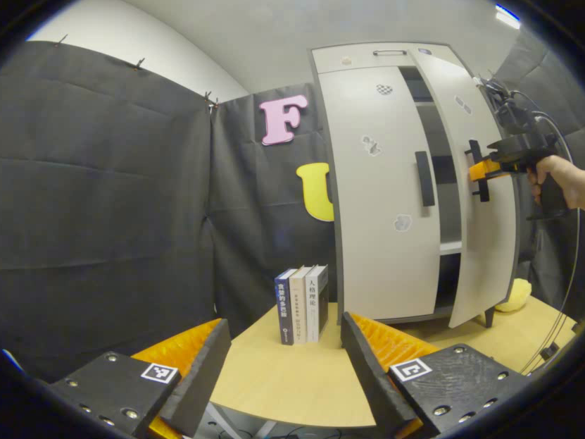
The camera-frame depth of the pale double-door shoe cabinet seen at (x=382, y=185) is 53.1cm.
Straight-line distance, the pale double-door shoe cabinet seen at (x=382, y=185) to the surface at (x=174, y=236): 90.4cm.
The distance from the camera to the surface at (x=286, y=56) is 191.2cm.
